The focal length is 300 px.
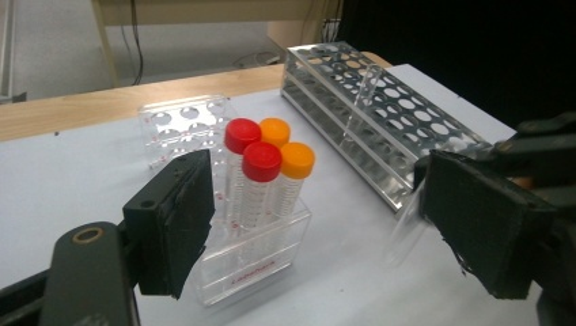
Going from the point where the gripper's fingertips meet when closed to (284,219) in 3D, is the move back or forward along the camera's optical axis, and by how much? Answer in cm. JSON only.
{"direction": "forward", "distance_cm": 8.2}

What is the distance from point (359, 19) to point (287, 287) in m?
1.442

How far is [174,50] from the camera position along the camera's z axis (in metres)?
1.926

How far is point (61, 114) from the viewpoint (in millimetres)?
361

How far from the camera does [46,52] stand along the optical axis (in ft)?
5.496

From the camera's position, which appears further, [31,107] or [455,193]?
[31,107]

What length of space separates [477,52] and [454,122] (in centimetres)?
93.3

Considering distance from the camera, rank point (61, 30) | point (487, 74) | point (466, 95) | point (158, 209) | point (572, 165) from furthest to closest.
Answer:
point (61, 30), point (466, 95), point (487, 74), point (572, 165), point (158, 209)

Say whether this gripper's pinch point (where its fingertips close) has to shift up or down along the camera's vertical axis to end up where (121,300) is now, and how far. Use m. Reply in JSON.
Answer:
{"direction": "down", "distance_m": 0.020}

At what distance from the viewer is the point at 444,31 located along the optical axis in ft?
3.666

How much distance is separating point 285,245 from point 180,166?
0.146 metres

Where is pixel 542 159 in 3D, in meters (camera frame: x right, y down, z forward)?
(0.131, -0.002, 0.150)

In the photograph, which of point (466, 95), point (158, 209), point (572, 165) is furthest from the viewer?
point (466, 95)

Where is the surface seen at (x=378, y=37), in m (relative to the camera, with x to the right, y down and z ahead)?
(0.433, -0.602, 1.404)

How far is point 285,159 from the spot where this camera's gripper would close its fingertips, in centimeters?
5.4

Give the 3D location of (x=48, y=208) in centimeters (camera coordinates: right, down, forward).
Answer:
(-20.4, 3.9, 24.9)

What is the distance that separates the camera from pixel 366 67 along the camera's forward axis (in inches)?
15.05

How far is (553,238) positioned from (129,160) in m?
0.325

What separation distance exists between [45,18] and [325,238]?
2.586 metres

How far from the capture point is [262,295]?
228 millimetres

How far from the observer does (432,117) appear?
0.318 metres

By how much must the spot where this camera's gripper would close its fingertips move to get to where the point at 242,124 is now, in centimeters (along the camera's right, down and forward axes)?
(-3.6, -2.4, 5.7)

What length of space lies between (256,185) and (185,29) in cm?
239.9

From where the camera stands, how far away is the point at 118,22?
1.269m

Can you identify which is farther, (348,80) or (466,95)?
(466,95)

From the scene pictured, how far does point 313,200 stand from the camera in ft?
1.002

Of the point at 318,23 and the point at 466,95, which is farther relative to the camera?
the point at 318,23
